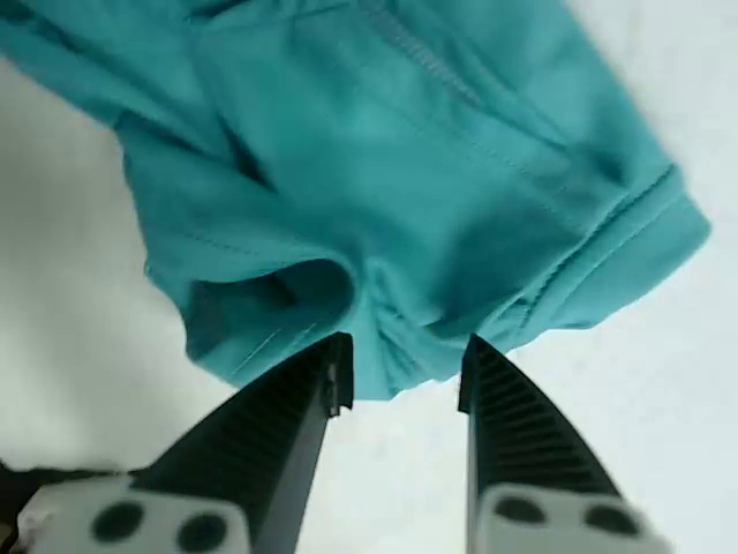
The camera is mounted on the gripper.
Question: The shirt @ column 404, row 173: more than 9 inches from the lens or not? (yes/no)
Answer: no

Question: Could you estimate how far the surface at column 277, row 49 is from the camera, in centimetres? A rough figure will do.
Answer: Around 16 centimetres.

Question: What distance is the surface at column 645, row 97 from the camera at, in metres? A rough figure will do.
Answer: I'd say 0.16 metres.

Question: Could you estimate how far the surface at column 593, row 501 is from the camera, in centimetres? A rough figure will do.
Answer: The depth is 8 centimetres.

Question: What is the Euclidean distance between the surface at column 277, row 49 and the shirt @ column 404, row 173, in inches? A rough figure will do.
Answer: Close to 2 inches.

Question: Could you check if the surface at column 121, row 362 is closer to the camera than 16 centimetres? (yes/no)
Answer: no

